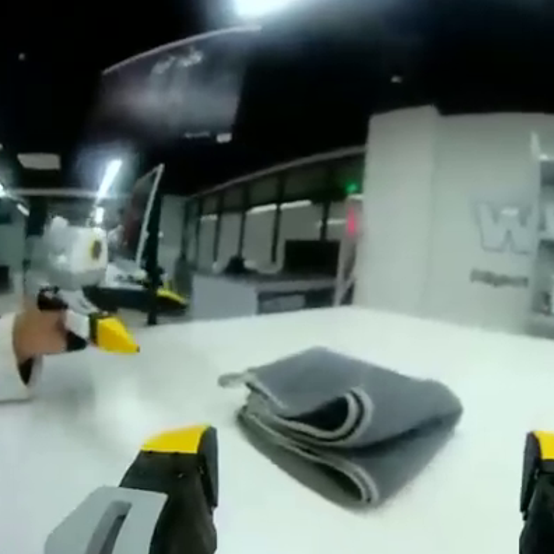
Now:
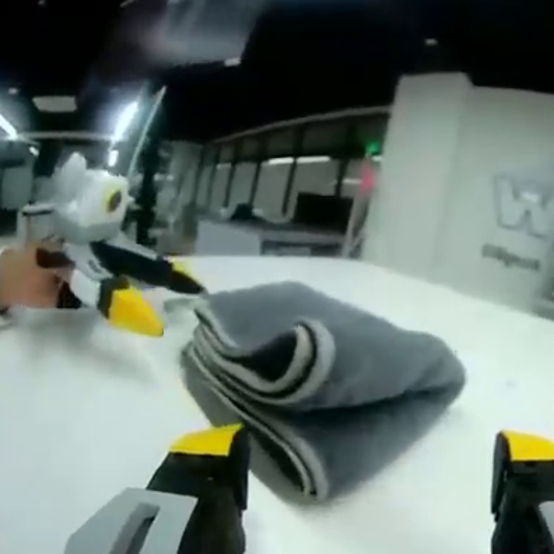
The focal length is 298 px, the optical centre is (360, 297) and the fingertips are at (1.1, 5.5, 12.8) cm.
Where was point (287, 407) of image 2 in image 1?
[344, 446]
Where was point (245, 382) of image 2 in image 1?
[309, 433]
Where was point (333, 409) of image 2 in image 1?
[374, 444]
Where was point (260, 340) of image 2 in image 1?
[311, 402]
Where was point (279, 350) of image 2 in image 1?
[333, 409]
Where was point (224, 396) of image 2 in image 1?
[291, 446]
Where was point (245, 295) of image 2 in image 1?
[284, 366]
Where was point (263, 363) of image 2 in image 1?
[321, 418]
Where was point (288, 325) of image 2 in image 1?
[332, 389]
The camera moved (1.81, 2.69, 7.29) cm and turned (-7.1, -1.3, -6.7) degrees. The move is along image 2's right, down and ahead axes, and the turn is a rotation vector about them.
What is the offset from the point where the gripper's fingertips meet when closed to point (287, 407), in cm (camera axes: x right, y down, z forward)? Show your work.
In image 1: (344, 446)
Lens distortion: significant, but it mostly cancels in the depth
Without the rotation = (344, 446) rotated by (7.1, 1.3, 6.7) degrees = (337, 400)
Parallax in x = 337 - 287 = 50 px
Pixels from centre = 337 - 360 = -23 px
Depth = (focal length * move right - pixels from centre * move ahead) / parallax = (298 * 1.81 - (-23) * 7.29) / 50 = (539.38 - (-167.67)) / 50 = 707.05 / 50 = 14.1 cm
Right of the camera: about -3.7 cm
Down from the camera: about 5.6 cm
Offset = (right, down, depth) - fingertips = (-3.7, 5.6, 14.1) - (1.1, 5.5, 12.8) = (-4.8, 0.1, 1.3) cm
Between the fingers? maybe
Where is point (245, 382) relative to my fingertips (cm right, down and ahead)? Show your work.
In image 1: (309, 433)
Lens distortion: significant, but it mostly cancels in the depth
Without the rotation = (309, 433) rotated by (7.1, 1.3, 6.7) degrees = (305, 384)
Parallax in x = 305 - 245 = 60 px
Pixels from centre = 305 - 360 = -55 px
Depth = (focal length * move right - pixels from centre * move ahead) / parallax = (298 * 1.81 - (-55) * 7.29) / 60 = (539.38 - (-400.95)) / 60 = 940.33 / 60 = 15.7 cm
Right of the camera: about -6.6 cm
Down from the camera: about 4.9 cm
Offset = (right, down, depth) - fingertips = (-6.6, 4.9, 15.7) - (1.1, 5.5, 12.8) = (-7.7, -0.6, 2.9) cm
Between the fingers? no
